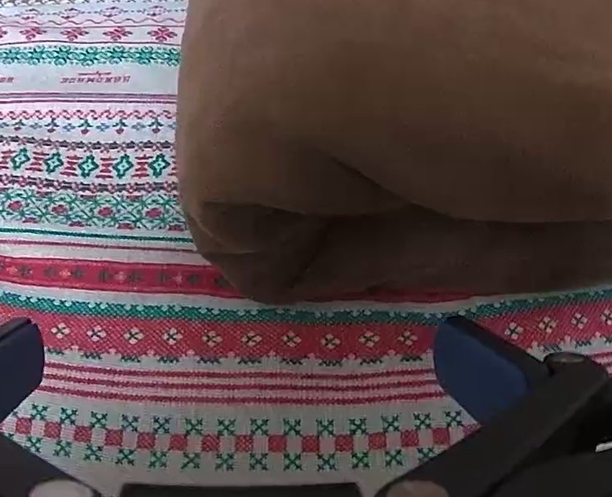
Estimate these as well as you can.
Q1. Estimate the real-world distance between the spot at column 420, row 90 and the spot at column 68, row 6. Reply in plain English.
A1. Around 27.9 cm, point to point.

Q2. What's the distance to the spot at column 512, row 164 from the camera position? Reply in plain English.
A2. Somewhere near 19.0 cm.

Q3. Between the spot at column 443, row 210 and the spot at column 98, row 192, what's the distance? Reply in plain English.
A3. I'd say 15.3 cm.

Q4. depth of the spot at column 68, row 6
Reply in plain English.
A4. The camera is 35.6 cm from the spot at column 68, row 6.

Q5. What's the z-distance of the spot at column 443, row 210 from the camera? Reply in plain English.
A5. It's 19.9 cm away.

Q6. Depth-wise, which is further back, the spot at column 98, row 192 or the spot at column 420, row 90? Reply in plain English.
A6. The spot at column 98, row 192 is further.

Q7. What depth would a depth sensor at the camera report for the spot at column 126, row 233? Reply in plain English.
A7. The depth is 24.8 cm.

Q8. How far is the spot at column 339, row 392 from me, looking through this camera? Reply in plain English.
A8. Roughly 21.3 cm.

